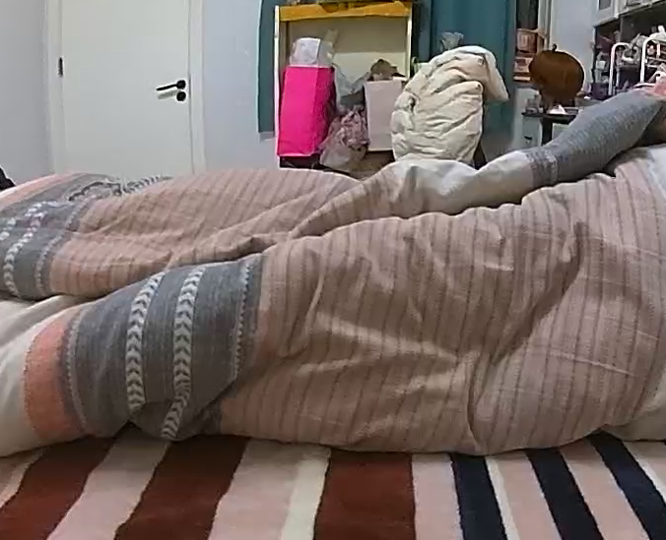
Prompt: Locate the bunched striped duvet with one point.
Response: (377, 320)

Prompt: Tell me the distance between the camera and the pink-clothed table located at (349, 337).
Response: No pink-clothed table in view.

